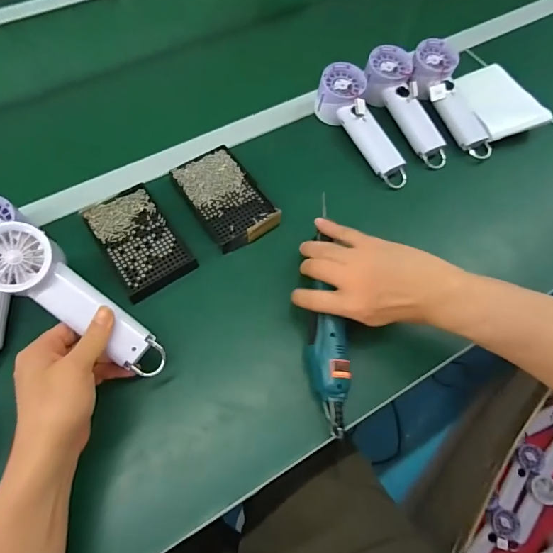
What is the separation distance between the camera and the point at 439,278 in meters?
0.39

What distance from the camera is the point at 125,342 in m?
0.38

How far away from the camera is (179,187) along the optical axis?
532 millimetres

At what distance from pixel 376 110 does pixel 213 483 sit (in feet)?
1.83

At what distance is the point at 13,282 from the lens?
1.167 feet

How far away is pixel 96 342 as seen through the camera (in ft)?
1.18

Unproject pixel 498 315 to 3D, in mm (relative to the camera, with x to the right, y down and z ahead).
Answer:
(205, 36, 380)

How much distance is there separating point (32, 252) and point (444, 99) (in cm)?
58.3

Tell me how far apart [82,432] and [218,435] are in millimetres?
153

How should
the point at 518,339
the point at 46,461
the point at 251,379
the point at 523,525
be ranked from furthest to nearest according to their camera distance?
1. the point at 523,525
2. the point at 251,379
3. the point at 518,339
4. the point at 46,461

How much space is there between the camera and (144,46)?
92.7cm

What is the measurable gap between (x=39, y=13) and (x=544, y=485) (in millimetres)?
1615

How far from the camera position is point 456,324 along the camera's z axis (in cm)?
39.4

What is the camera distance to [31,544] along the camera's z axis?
0.30 meters

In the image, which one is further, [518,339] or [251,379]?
[251,379]

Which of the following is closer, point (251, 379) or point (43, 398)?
point (43, 398)

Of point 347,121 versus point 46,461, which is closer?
point 46,461

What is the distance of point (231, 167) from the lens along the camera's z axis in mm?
540

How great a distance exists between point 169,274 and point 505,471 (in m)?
1.11

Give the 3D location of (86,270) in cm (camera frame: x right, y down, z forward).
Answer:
(-21.0, -0.7, 43.7)

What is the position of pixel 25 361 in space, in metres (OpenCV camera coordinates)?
(-0.217, 0.073, 0.343)

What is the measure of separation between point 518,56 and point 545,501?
1060 millimetres

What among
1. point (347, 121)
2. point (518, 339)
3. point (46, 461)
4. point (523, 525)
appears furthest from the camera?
point (523, 525)
